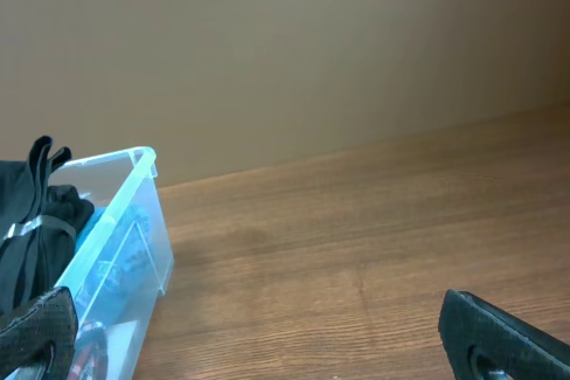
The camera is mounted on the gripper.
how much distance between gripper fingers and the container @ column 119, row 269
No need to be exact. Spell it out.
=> two hundred fifty-one millimetres
